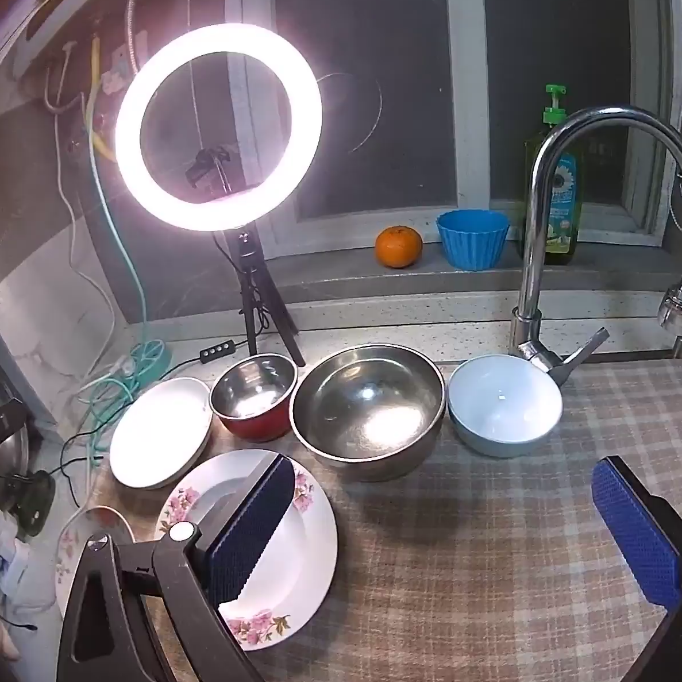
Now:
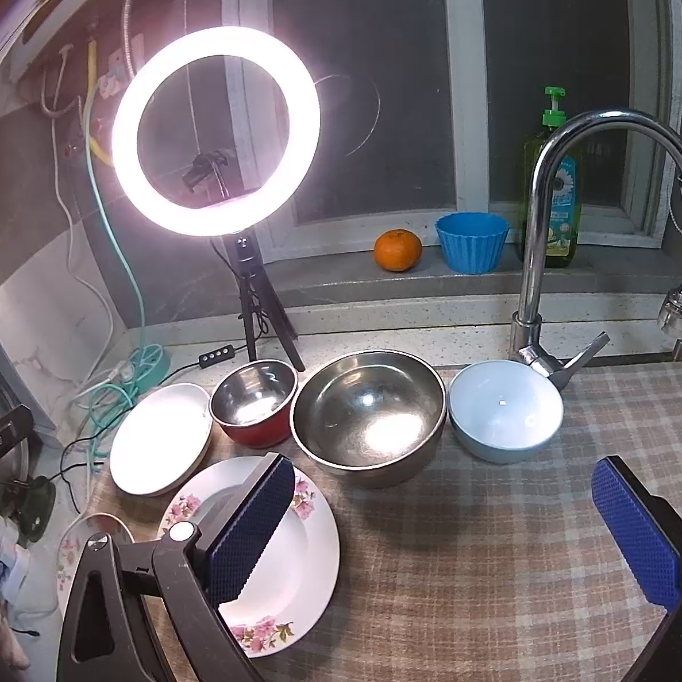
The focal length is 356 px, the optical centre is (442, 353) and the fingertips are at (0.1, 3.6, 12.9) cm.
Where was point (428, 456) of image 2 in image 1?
[427, 449]
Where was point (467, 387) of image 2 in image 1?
[466, 382]
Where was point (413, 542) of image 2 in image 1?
[412, 536]
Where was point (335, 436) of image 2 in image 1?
[334, 429]
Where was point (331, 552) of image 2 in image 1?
[329, 546]
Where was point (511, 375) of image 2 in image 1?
[510, 370]
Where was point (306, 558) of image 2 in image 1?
[304, 551]
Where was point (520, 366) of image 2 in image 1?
[520, 361]
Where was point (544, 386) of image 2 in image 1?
[543, 381]
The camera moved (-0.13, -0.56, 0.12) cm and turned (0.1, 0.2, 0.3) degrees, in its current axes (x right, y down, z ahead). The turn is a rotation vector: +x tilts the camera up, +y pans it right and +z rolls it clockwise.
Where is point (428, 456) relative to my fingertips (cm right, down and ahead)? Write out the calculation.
Same point in image 1: (427, 449)
Lens distortion: small
With the camera's turn undone = (427, 449) rotated by (-0.1, -0.2, -0.3) degrees = (426, 450)
Parallax in y = 450 − 456 = -6 px, too small to triangulate
Depth ≈ 30.1 cm
Right of the camera ≈ -1.2 cm
Down from the camera ≈ 8.9 cm
Offset = (right, down, depth) − fingertips = (-1.2, 8.9, 30.1) − (0.1, 3.6, 12.9) = (-1.3, 5.3, 17.2) cm
Would closing now pinch that exact spot? no
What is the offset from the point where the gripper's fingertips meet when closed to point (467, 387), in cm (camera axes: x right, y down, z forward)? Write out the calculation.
Same point in image 1: (466, 382)
Lens distortion: small
With the camera's turn undone = (466, 382) rotated by (-0.1, -0.2, -0.3) degrees = (465, 382)
Parallax in y = 382 − 387 = -5 px, too small to triangulate
Depth ≈ 35.0 cm
Right of the camera = (x − centre x) × depth / focal length = (467 − 442) × 35.0 / 356 = 2.5 cm
Down from the camera = (y − centre y) × depth / focal length = (387 − 353) × 35.0 / 356 = 3.3 cm
Offset = (right, down, depth) − fingertips = (2.5, 3.3, 35.0) − (0.1, 3.6, 12.9) = (2.4, -0.3, 22.1) cm
Would closing now pinch that exact spot? no
